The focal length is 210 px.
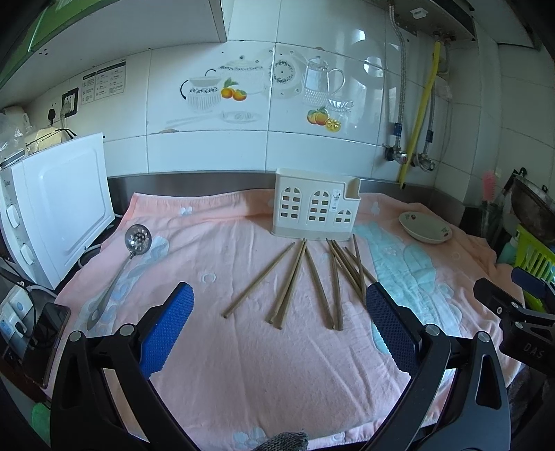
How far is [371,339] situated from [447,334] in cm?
15.4

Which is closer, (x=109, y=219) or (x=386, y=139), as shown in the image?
(x=109, y=219)

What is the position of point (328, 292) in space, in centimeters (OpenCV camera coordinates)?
(8.2, 11.4, 33.7)

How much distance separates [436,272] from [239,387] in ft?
1.503

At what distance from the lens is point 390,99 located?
50.5 centimetres

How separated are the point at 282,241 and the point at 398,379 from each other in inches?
14.02

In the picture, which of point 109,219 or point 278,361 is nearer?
point 278,361

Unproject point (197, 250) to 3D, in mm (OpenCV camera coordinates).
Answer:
(-165, 53, 403)

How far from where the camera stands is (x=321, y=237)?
1.594 feet

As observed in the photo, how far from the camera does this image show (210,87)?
0.432 m

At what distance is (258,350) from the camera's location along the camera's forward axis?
0.234m

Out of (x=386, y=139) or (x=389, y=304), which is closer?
(x=389, y=304)

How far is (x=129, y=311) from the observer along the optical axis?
9.54 inches

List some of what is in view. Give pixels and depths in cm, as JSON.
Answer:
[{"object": "perforated metal skimmer spoon", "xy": [138, 239], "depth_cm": 37.2}, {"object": "pink terry towel", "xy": [242, 364], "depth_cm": 21.3}]

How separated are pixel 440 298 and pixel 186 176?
2.132 ft

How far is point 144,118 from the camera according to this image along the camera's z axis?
42.7 centimetres

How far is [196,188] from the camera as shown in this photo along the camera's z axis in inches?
20.60

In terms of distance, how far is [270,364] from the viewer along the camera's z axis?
0.218m
